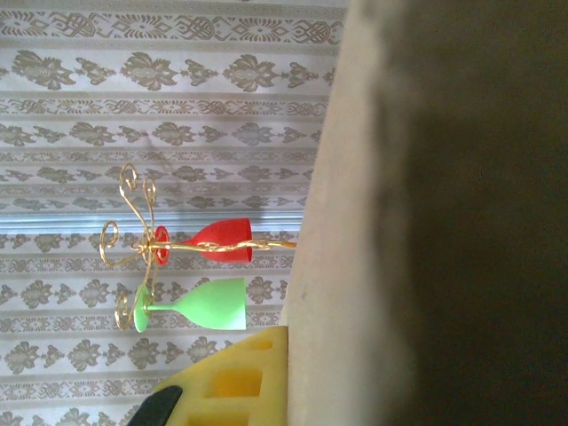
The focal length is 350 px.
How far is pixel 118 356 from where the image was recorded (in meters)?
0.797

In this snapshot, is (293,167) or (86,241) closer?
(293,167)

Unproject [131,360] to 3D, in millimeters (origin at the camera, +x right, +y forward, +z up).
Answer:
(-358, 795, -343)

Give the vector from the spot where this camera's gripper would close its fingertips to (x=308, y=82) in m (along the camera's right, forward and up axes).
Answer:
(0.029, 0.389, 0.218)

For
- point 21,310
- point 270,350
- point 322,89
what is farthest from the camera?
point 21,310

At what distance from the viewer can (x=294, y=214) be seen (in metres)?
0.927

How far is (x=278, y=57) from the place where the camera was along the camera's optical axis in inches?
17.33

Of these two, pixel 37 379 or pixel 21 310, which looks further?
pixel 21 310

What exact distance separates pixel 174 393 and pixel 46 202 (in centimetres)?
94.2

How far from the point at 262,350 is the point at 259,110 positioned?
1.641 ft

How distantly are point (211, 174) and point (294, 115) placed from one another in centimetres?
25.5

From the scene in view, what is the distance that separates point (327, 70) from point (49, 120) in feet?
1.443

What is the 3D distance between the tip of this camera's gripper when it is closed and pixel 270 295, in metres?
0.795

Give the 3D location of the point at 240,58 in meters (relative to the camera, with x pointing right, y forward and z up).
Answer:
(-0.058, 0.441, 0.197)

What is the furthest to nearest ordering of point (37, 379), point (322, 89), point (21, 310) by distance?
point (21, 310), point (37, 379), point (322, 89)

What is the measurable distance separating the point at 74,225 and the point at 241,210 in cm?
43.6

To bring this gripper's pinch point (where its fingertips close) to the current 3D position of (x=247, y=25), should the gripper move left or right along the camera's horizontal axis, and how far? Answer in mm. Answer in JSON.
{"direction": "left", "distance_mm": 46}

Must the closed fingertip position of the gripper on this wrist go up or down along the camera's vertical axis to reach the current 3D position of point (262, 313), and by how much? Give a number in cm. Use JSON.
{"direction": "down", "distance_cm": 21.2}

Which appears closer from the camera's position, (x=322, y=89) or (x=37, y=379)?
(x=322, y=89)

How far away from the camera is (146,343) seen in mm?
811

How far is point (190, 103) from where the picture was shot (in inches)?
20.43

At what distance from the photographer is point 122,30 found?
0.397 metres

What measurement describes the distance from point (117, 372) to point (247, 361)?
0.873 meters

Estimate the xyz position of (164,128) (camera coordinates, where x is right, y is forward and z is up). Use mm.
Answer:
(-203, 574, 140)

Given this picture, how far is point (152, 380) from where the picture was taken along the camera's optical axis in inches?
30.81

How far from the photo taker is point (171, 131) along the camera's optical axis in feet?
1.911

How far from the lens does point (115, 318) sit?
825 millimetres
